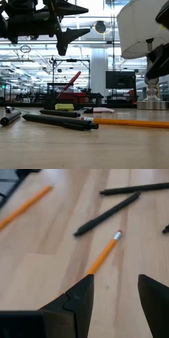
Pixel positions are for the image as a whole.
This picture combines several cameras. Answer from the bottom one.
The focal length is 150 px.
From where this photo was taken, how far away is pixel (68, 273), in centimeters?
About 20.0cm
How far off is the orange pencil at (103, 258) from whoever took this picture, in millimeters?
About 201mm
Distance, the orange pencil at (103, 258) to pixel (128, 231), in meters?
About 0.062m
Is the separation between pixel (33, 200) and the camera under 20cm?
No
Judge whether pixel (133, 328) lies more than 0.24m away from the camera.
No
